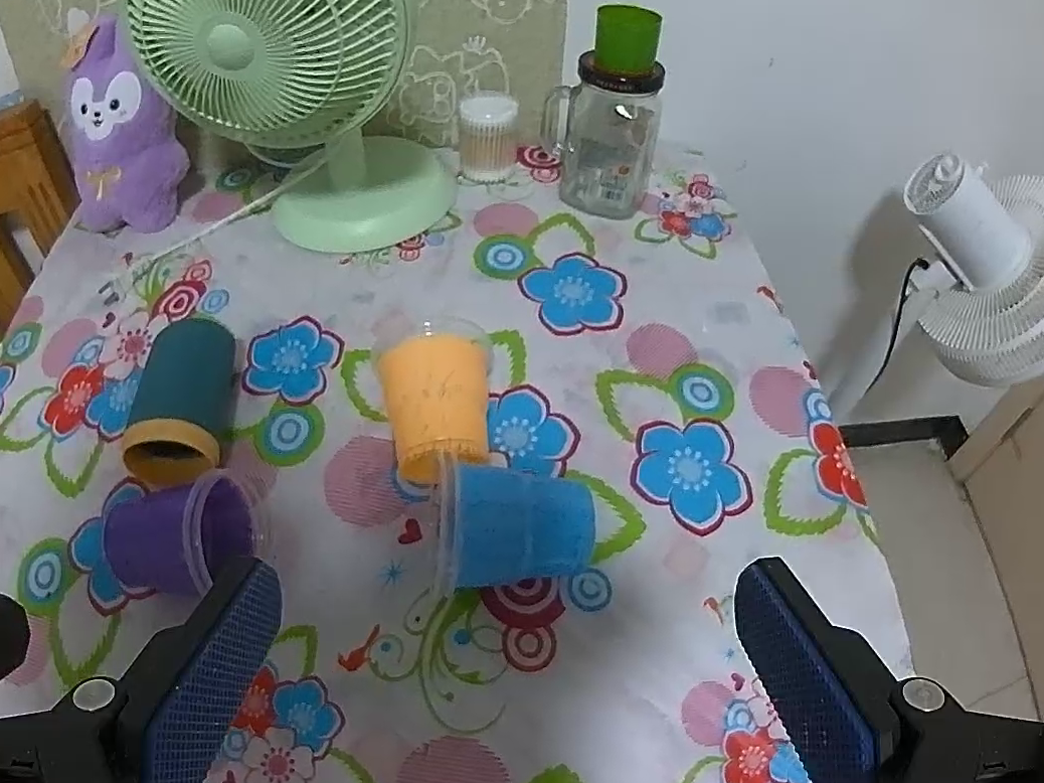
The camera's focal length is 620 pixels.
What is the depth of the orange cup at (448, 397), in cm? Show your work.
Real size ≈ 5.9 cm
Endpoints: (387, 409), (486, 391)
Size in pixels = √((486 − 387)² + (409 − 391)²) = 101 px
Depth = focal length × real size / size in pixels = 620 × 5.9 / 101 = 36.2 cm
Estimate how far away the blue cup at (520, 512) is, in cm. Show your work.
Real size ≈ 5.7 cm
Endpoints: (520, 470), (520, 581)
Size in pixels = 581 − 470 = 111 px
Depth = focal length × real size / size in pixels = 620 × 5.7 / 111 = 31.8 cm
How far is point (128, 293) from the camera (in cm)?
48.4
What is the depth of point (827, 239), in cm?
75.9
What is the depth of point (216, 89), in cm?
35.0
